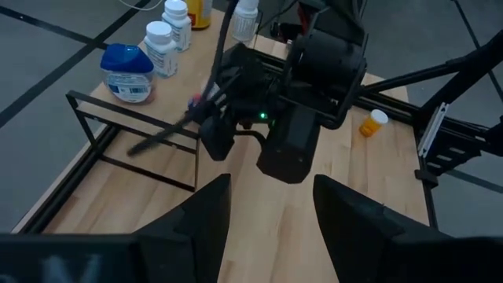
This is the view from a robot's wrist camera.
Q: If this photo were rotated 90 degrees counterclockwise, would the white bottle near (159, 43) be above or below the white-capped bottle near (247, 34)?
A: Below
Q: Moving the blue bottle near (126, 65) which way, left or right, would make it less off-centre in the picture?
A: Right
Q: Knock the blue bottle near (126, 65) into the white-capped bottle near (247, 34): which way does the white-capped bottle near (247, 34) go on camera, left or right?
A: Right
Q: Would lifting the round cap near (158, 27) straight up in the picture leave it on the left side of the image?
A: Yes
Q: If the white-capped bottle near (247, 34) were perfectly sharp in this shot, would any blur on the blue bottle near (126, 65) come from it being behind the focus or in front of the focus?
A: In front of the focus
